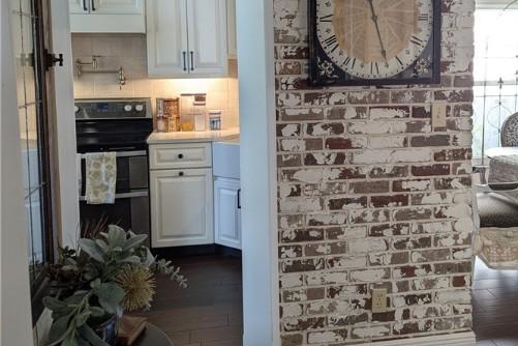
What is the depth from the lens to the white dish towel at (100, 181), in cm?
384.6
